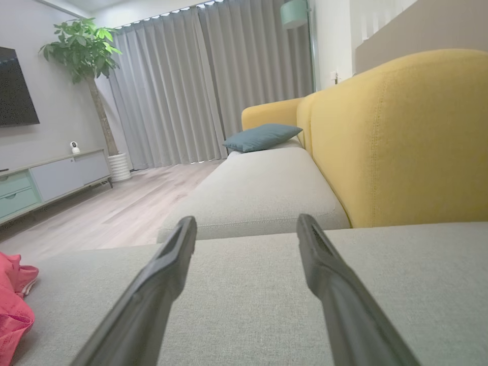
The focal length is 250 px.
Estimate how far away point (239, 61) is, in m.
3.446
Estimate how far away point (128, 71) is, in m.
3.680
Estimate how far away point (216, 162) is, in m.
3.686
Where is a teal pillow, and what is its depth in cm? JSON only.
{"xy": [257, 139], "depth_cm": 173.4}
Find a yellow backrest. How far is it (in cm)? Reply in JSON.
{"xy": [413, 128], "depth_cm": 49.0}
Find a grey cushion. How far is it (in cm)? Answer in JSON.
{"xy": [266, 186], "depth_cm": 85.0}
